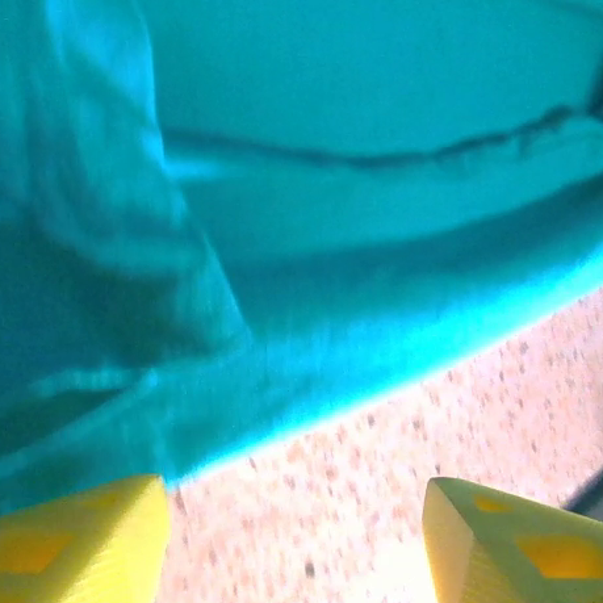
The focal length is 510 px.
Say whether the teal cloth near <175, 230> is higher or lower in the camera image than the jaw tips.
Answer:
In the camera image, the teal cloth near <175, 230> appears higher than the jaw tips.
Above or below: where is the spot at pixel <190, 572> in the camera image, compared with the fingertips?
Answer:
The spot at pixel <190, 572> appears below the fingertips in the camera image.
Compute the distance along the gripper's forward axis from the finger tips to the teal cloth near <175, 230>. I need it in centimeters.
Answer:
The teal cloth near <175, 230> is 3.0 cm ahead.
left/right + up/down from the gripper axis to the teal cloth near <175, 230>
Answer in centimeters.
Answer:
You'd move 2.4 cm left and 4.2 cm up.
